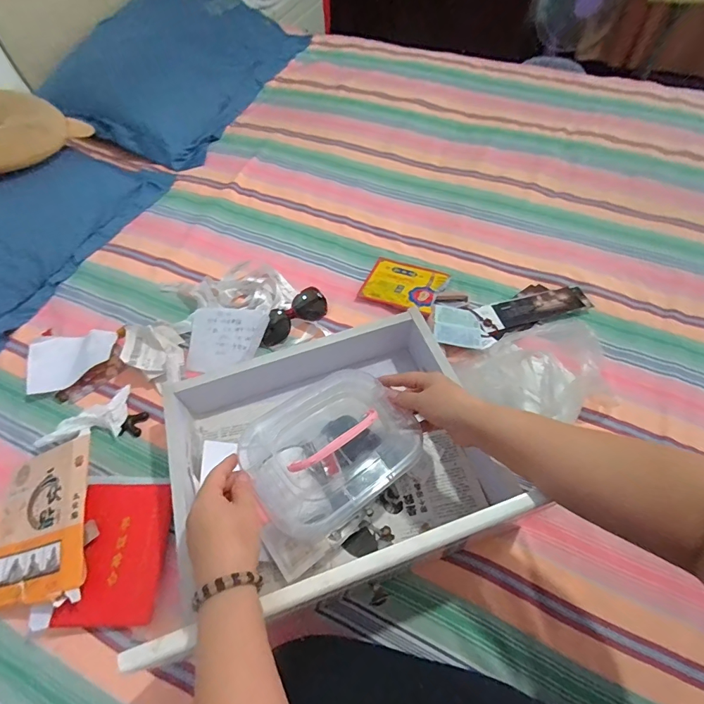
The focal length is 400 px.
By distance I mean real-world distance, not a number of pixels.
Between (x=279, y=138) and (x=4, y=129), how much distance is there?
54.8cm

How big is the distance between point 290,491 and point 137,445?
11.10 inches

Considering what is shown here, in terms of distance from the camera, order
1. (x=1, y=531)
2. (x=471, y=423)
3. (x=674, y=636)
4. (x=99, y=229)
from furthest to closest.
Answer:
(x=99, y=229), (x=1, y=531), (x=674, y=636), (x=471, y=423)

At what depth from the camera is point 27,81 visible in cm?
101.2

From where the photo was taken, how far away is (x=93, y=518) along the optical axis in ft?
1.657

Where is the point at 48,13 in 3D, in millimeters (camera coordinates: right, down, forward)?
(-765, -851, 1010)

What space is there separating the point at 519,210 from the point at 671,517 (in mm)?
680

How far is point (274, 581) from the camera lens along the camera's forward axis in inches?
18.65

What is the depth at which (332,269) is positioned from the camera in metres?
0.771

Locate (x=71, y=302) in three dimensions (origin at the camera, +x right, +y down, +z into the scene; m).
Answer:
(-0.520, -0.092, 0.744)

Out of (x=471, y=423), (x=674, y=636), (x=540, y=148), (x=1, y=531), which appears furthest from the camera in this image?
(x=540, y=148)

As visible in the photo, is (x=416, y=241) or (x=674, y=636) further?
(x=416, y=241)

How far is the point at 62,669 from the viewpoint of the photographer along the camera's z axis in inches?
17.93

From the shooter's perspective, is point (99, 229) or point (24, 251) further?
point (99, 229)

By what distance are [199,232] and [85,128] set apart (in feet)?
1.193

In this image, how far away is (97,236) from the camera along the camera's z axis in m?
0.838

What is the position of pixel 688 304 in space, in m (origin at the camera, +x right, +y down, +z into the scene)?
(0.567, -0.080, 0.676)

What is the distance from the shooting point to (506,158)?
901mm

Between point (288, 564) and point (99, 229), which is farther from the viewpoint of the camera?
point (99, 229)

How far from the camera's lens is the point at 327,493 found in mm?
483

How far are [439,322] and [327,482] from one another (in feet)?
1.081

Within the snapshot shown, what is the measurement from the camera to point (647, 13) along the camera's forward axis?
72.85 inches

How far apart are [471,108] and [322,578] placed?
1193mm
